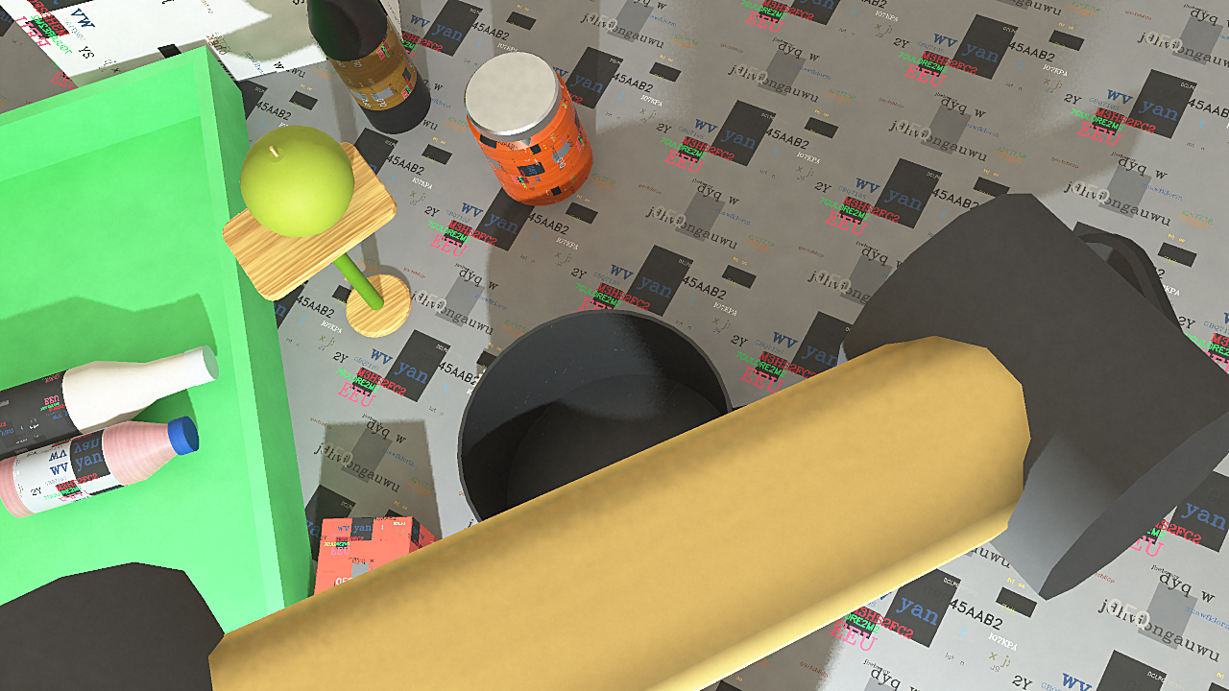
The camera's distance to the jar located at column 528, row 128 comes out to 118.7 cm.
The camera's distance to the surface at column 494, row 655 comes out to 45.3 cm.
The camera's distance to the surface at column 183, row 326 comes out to 131.6 cm.
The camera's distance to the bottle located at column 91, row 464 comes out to 122.4 cm.
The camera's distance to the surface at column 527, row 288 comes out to 126.4 cm.
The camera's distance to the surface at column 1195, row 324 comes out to 113.5 cm.
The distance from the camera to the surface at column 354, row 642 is 44.7 cm.
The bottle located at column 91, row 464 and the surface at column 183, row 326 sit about 15.2 cm from each other.
